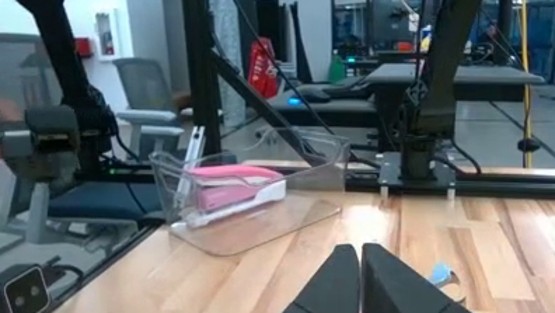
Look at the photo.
Input: So is the spot at pixel [101, 198] further from the camera than 750 mm, would you say?
Output: yep
Input: How far away from the viewer does the spot at pixel [93, 272] sit? (Unit: mm) Leave out the unit.
Output: 523
Input: Which of the spot at pixel [393, 157] or the spot at pixel [446, 177] is the shorter distance from the camera?
Output: spot at pixel [446, 177]
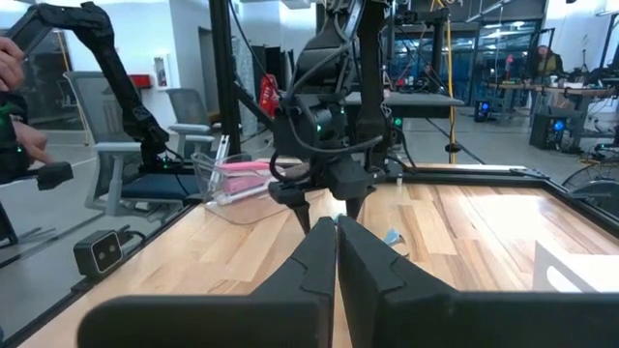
Input: So is the spot at pixel [76, 305] further from the camera than 200 mm, would you say?
Output: yep
Input: How far away from the viewer does the spot at pixel [406, 106] sit? (Unit: mm) Leave out the unit.
Output: 1196
Input: Which of the spot at pixel [124, 43] or the spot at pixel [419, 261] is the shorter distance from the camera?
Output: spot at pixel [419, 261]
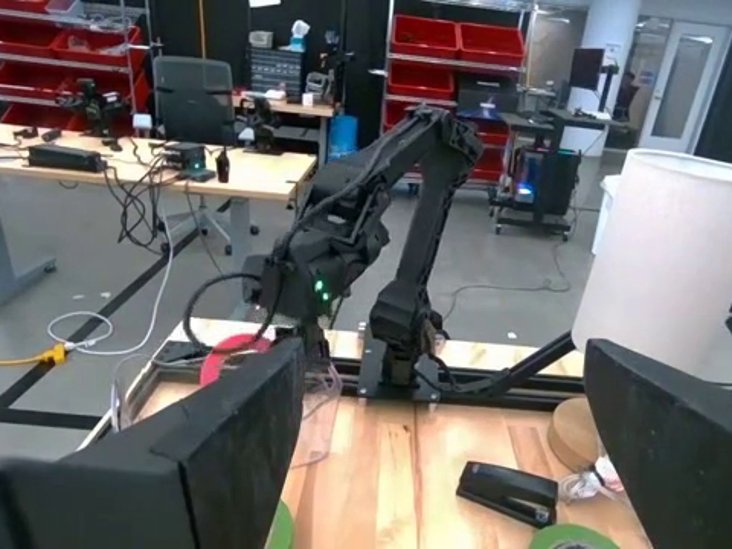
Input: So is the spot at pixel [28, 41] further from the camera than 6500 mm, would you say?
Output: nope
Input: How far away from the viewer does the spot at pixel [26, 260] sit? (Unit: mm) Leave out the unit.
Output: 3065
Input: Which of the spot at pixel [354, 365] or the spot at pixel [54, 295] is the shorter distance from the camera?
Output: spot at pixel [354, 365]
